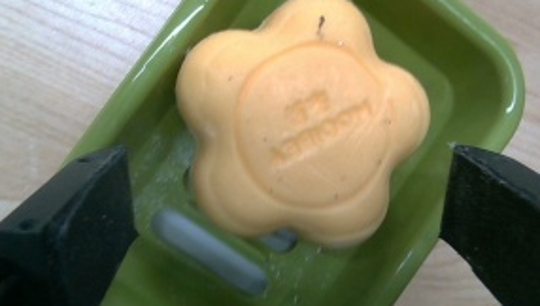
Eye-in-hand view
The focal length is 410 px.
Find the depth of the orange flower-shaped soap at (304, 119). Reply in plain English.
It's 10.2 cm away.
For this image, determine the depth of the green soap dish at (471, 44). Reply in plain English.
It's about 12.7 cm away.
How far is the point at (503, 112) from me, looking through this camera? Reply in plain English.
11.7 cm, roughly.
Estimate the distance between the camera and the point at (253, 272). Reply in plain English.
Maybe 13.6 cm.
